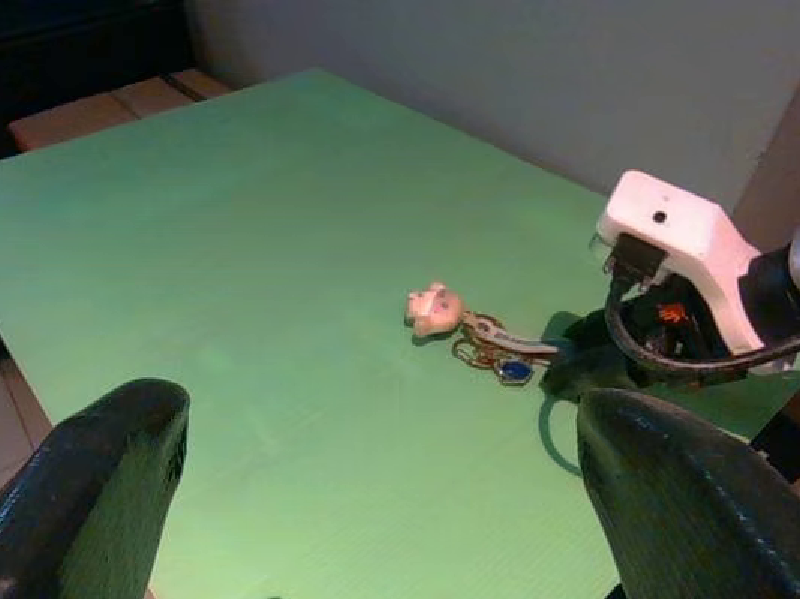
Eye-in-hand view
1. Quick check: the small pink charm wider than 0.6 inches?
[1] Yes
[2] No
[1]
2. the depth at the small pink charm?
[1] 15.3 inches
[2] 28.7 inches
[1]
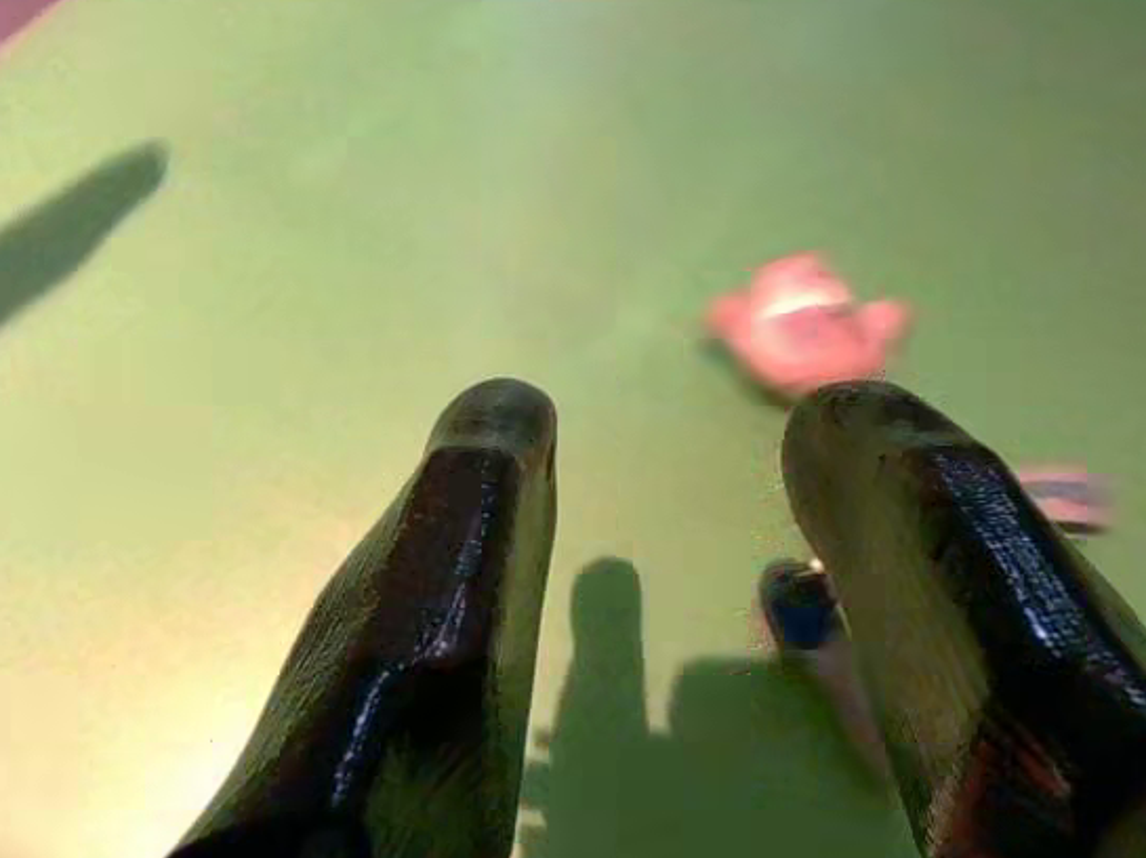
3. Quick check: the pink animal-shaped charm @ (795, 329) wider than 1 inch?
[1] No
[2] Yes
[2]
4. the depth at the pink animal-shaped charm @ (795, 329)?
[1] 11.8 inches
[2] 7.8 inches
[2]
